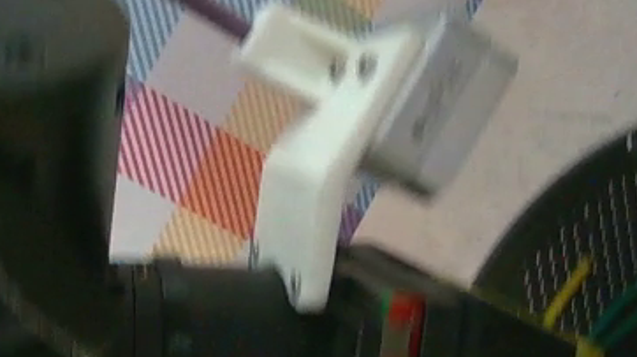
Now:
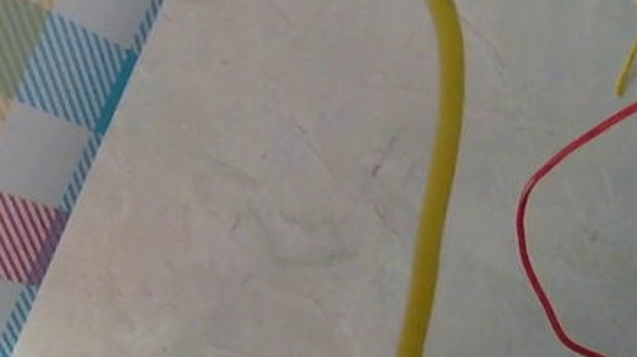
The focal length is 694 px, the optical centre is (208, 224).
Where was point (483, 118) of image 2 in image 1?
out of view
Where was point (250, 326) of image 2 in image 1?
hidden
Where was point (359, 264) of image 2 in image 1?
out of view
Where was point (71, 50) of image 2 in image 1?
hidden
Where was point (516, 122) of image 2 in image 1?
out of view
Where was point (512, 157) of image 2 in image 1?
out of view
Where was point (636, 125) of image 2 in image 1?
out of view
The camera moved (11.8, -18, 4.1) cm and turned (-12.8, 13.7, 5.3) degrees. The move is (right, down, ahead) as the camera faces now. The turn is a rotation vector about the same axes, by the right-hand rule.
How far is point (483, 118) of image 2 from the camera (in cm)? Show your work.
Same point in image 1: out of view, so can't triangulate
Estimated depth: about 34.8 cm
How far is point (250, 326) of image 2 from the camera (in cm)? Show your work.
Same point in image 1: hidden, so can't triangulate
Estimated depth: about 43.4 cm
